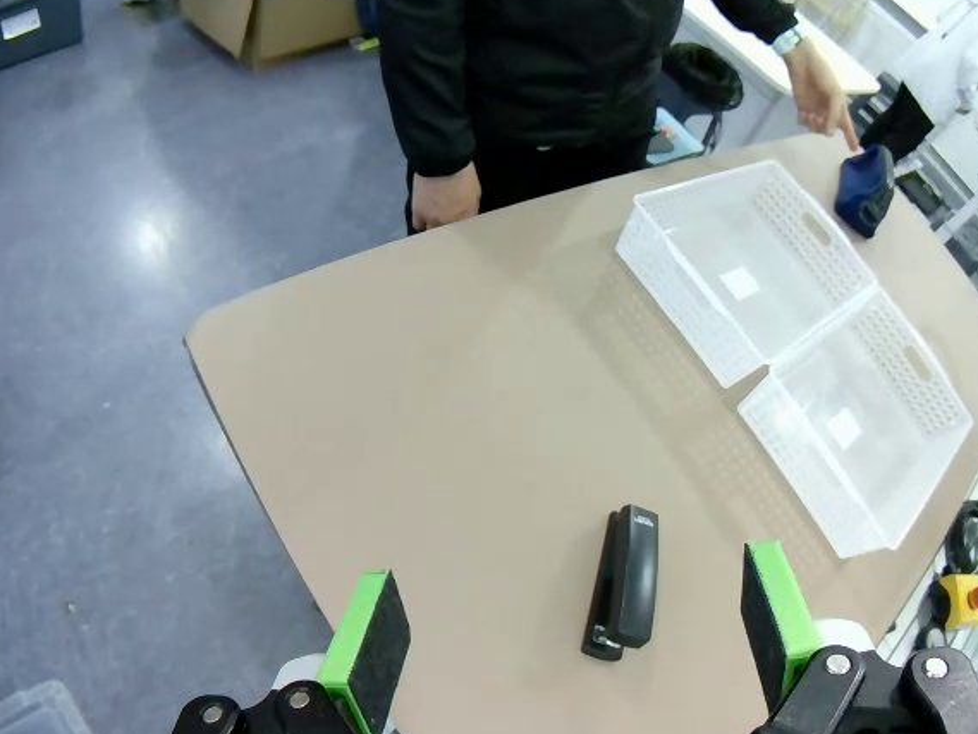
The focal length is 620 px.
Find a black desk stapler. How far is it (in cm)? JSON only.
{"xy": [621, 611], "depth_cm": 41.9}
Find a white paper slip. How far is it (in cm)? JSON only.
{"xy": [739, 282], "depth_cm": 69.6}
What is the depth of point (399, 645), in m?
0.131
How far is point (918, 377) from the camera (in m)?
0.669
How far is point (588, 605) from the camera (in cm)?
46.8
